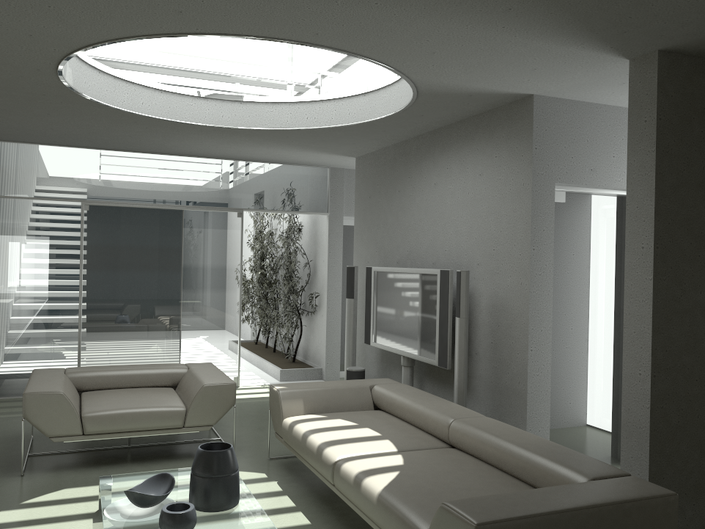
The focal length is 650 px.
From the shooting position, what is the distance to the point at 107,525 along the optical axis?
3162 mm

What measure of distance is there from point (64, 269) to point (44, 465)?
9.45 feet

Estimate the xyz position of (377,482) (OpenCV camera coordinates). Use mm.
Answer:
(125, 1082, 3238)

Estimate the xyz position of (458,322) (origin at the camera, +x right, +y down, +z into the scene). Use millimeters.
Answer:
(765, 418, 4709)

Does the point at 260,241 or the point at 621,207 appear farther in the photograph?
the point at 260,241

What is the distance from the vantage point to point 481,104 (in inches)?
190

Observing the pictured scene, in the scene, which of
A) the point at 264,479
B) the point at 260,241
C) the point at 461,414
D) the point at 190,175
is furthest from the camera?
the point at 260,241

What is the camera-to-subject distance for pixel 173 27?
334 centimetres

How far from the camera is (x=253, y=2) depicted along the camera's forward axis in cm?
300

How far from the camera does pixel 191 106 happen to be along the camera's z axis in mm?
5665

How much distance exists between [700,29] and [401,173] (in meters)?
3.35

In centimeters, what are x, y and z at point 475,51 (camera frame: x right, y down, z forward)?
(69, -119, 363)

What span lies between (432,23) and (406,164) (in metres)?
3.05

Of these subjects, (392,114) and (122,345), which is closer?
(392,114)

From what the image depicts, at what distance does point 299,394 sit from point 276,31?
2.56 meters

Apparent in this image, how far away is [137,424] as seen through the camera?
4671mm

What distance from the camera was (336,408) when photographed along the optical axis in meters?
4.78

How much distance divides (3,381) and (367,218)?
4219mm

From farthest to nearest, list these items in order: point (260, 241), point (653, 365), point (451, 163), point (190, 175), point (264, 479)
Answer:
point (260, 241) → point (190, 175) → point (451, 163) → point (264, 479) → point (653, 365)

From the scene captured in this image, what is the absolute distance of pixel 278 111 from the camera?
584cm

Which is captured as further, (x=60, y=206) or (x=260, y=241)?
(x=260, y=241)

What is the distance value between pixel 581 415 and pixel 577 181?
1752 mm

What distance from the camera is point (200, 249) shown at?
7527 millimetres
